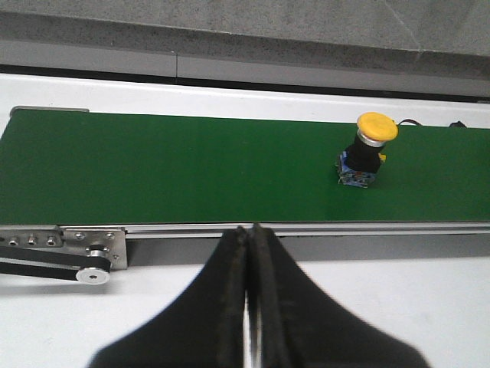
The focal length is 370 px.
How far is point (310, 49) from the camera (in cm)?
56.3
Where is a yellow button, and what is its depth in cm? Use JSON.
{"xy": [378, 126], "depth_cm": 34.8}
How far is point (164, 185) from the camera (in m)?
0.36
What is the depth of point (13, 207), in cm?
31.9
